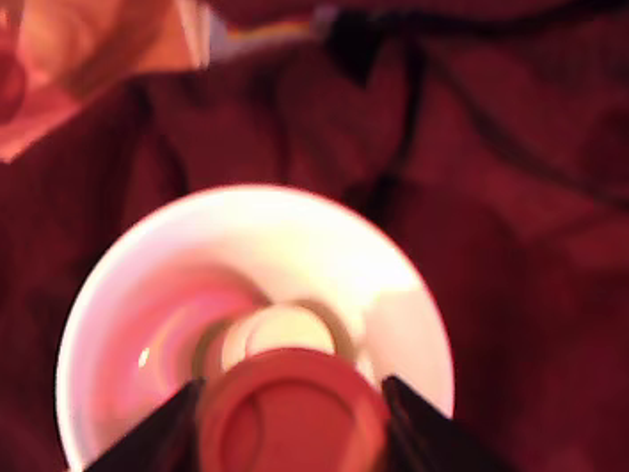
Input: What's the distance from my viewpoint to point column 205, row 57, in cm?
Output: Approx. 25.2 cm
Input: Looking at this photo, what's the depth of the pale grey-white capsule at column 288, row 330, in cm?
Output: Approx. 19.0 cm
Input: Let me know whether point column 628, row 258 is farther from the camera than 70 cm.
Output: No
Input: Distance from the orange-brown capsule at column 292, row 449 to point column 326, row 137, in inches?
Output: Approx. 5.9 in
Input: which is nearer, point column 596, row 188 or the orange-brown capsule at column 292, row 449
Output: The orange-brown capsule at column 292, row 449
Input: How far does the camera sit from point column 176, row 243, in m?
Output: Approx. 0.177 m
